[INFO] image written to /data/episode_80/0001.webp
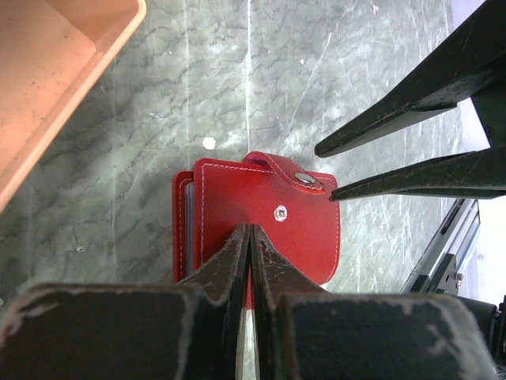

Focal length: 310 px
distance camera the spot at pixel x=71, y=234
Approx. 11.7 centimeters.
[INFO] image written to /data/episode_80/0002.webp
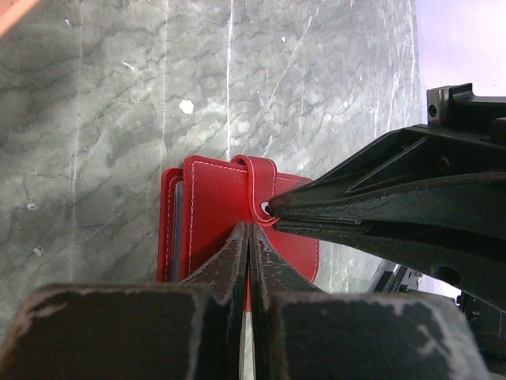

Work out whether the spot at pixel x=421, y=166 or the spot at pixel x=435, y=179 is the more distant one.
The spot at pixel x=421, y=166.
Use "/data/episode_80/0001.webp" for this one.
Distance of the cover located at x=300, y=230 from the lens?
Approx. 17.8 centimeters.
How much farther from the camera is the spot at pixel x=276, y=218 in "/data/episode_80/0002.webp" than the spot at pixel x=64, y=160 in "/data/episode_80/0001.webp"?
4.4 centimeters.
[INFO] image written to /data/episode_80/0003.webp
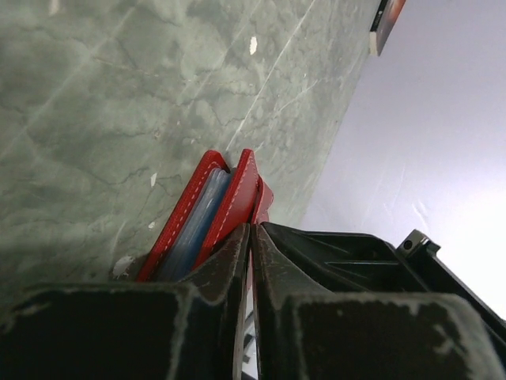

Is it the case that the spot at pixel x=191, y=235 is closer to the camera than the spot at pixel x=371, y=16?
Yes.
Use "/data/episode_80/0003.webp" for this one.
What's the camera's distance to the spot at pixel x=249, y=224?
Approx. 15.0 centimeters.
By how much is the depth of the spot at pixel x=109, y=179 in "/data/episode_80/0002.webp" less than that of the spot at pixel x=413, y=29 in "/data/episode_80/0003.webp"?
47.3 centimeters.
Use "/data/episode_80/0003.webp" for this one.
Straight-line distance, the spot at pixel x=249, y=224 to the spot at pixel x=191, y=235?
Approx. 4.0 centimeters.
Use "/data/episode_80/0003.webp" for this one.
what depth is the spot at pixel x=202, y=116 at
Approx. 10.8 centimeters.
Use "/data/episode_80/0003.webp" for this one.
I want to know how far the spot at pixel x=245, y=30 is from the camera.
Approx. 11.3 centimeters.
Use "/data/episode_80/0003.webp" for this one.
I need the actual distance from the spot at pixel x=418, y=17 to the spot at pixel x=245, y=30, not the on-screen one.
Approx. 63.9 centimeters.
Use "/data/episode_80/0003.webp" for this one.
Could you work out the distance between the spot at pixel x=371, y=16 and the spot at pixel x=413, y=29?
Approx. 24.9 centimeters.
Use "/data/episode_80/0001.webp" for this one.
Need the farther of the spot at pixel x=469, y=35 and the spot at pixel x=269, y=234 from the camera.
The spot at pixel x=269, y=234.
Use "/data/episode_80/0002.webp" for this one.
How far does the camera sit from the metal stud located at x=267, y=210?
Approx. 16.2 centimeters.
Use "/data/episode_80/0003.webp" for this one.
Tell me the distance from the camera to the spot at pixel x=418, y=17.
Approx. 59.1 centimeters.
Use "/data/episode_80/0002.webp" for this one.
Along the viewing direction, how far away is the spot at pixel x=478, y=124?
Approx. 13.4 centimeters.
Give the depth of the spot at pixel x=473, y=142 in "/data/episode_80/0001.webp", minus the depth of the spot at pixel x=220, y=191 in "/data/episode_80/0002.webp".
36.2 centimeters.
